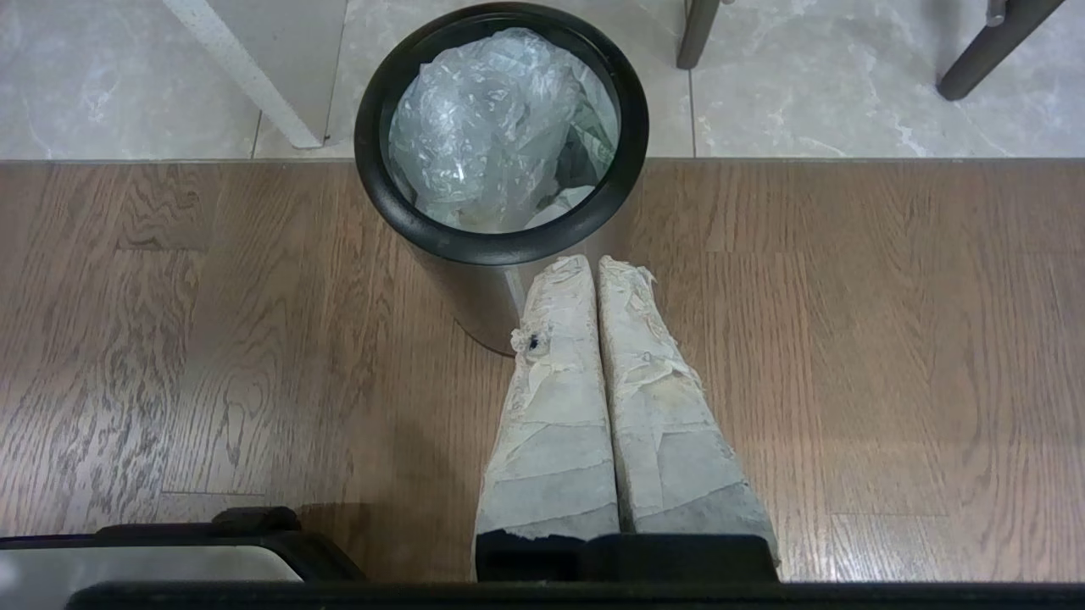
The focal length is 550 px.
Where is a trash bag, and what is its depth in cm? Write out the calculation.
Pixel: (506, 117)
Opposite edges: (448, 49), (542, 203)
Apparent size = sqrt((542 - 448)^2 + (203 - 49)^2) = 180 px
True size: about 13.3 cm
Depth = focal length * true size / apparent size = 550 * 13.3 / 180 = 40.6 cm
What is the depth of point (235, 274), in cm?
72.6
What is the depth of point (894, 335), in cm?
66.1
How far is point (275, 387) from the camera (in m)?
0.683
